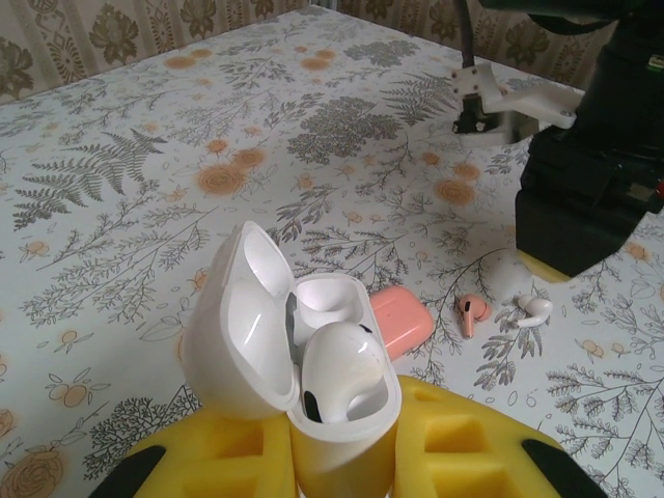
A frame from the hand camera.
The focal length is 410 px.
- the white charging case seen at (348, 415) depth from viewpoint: 7.1 centimetres
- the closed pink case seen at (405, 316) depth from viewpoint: 25.9 centimetres
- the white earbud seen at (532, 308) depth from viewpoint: 29.6 centimetres
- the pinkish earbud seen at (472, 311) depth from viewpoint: 28.2 centimetres
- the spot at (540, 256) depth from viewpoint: 24.3 centimetres
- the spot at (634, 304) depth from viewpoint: 30.8 centimetres
